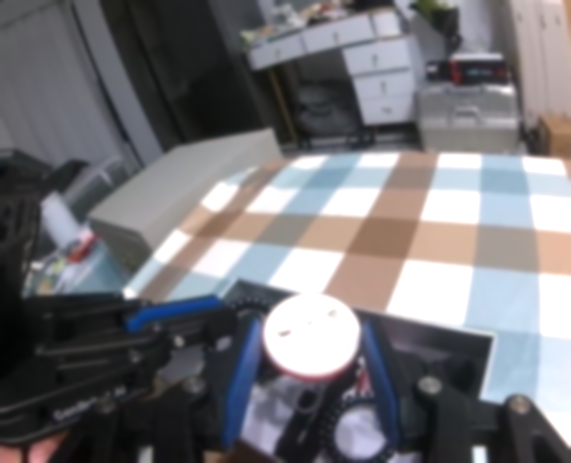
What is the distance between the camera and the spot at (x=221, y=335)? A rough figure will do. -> ~159 millimeters
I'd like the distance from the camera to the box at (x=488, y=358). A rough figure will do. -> ~114 millimeters
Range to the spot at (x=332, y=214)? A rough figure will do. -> ~376 millimeters
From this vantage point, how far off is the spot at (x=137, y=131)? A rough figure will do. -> ~2794 millimeters
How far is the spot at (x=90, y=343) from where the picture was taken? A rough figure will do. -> ~111 millimeters
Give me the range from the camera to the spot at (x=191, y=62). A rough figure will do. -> ~1918 millimeters
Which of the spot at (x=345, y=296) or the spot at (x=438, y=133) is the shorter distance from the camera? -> the spot at (x=345, y=296)
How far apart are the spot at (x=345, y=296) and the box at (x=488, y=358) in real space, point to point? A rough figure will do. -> ~155 millimeters
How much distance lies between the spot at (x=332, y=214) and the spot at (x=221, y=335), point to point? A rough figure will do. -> ~249 millimeters
